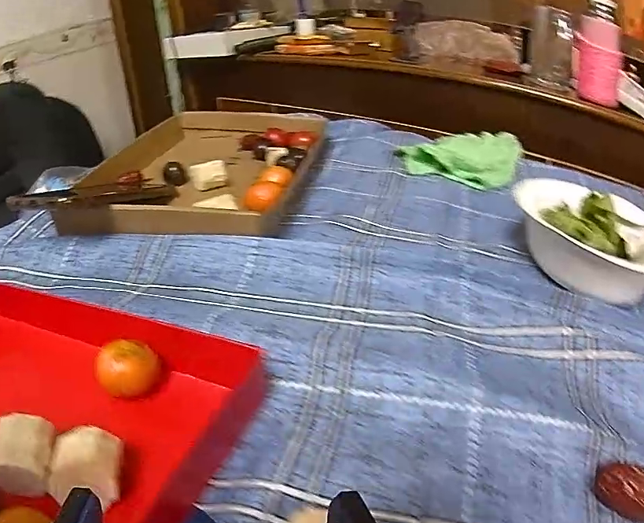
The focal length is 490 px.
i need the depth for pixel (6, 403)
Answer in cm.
Its depth is about 23 cm.
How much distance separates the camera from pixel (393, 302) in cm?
Close to 32 cm.
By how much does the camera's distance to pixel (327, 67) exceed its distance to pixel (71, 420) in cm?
Just about 69 cm.
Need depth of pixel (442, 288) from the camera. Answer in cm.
Somewhere near 33 cm.
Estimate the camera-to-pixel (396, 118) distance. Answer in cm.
It's about 88 cm away.
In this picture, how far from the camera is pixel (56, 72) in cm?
It's roughly 130 cm from the lens.
